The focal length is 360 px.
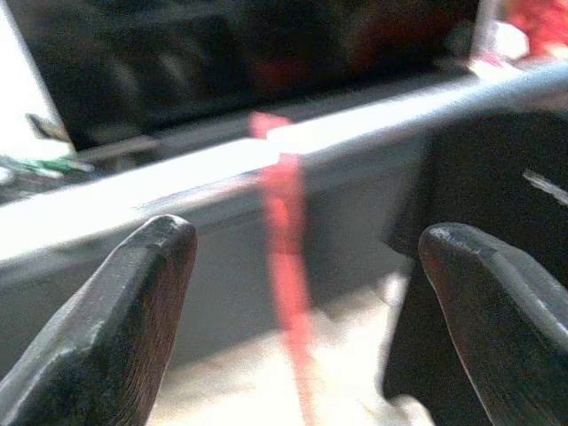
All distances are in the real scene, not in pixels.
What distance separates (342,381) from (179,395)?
40.1 centimetres

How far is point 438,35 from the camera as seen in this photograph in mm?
897

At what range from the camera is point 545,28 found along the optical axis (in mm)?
1007

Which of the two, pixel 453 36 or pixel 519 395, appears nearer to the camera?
pixel 519 395

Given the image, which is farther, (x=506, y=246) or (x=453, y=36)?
(x=453, y=36)

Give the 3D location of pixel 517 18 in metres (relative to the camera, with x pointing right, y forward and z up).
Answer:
(0.682, 1.075, 0.578)

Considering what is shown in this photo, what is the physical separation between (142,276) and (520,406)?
7.1cm

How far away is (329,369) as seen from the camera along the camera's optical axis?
92.1 cm

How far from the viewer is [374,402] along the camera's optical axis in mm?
858

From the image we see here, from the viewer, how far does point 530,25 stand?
103.7cm

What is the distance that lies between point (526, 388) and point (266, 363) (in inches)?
37.43

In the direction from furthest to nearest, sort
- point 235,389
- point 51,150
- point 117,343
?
point 235,389 → point 51,150 → point 117,343

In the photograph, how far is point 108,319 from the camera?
57 mm

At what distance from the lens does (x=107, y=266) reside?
6.8 centimetres

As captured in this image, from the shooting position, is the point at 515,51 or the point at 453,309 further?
the point at 515,51

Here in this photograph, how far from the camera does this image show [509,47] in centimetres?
99.3

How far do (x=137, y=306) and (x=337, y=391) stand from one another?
930mm

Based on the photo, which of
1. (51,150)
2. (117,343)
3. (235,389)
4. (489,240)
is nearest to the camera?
(117,343)

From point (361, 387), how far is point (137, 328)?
3.099ft

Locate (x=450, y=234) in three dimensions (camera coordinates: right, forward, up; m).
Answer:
(0.039, 0.088, -0.006)

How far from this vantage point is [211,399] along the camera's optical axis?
2.833 feet

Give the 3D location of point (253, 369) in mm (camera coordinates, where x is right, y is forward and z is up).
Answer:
(-92, 921, -405)

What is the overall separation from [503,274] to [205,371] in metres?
0.974
